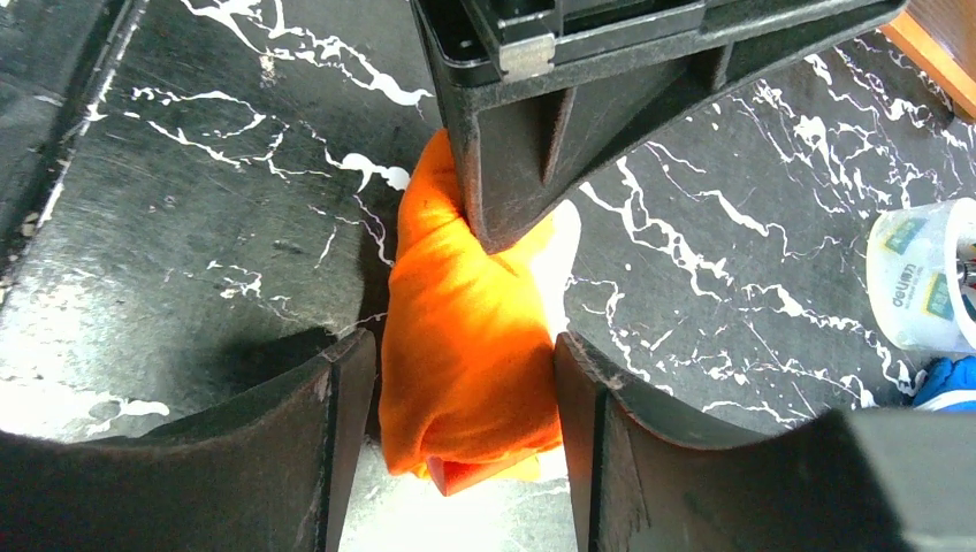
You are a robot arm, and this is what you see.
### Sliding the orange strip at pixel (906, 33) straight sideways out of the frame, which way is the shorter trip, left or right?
Right.

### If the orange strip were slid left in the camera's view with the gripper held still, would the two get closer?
Yes.

